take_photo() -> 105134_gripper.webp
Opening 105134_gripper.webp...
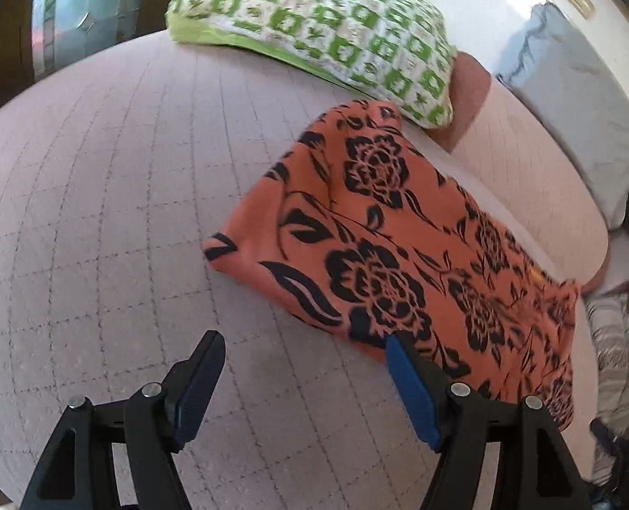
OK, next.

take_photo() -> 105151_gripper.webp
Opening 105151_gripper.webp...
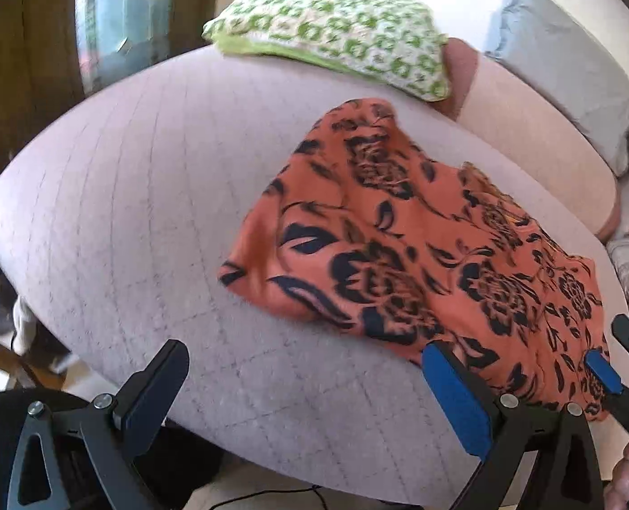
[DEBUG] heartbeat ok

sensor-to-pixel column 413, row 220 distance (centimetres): 20.7
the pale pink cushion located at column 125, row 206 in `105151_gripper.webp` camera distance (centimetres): 19.8
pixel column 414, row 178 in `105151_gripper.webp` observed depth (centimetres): 24.8
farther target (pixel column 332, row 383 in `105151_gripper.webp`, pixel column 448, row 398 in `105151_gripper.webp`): pixel column 332, row 383 in `105151_gripper.webp`
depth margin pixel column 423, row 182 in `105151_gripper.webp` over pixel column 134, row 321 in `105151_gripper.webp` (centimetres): 10.1
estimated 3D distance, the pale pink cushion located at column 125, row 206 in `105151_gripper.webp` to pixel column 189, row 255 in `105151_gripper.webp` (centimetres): 8.8
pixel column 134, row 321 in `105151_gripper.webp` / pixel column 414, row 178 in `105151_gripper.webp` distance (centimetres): 26.8
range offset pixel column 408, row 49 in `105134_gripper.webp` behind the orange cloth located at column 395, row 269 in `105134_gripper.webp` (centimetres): 14.8
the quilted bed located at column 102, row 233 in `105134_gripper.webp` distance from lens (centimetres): 13.9
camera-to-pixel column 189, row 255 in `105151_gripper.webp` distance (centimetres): 18.7
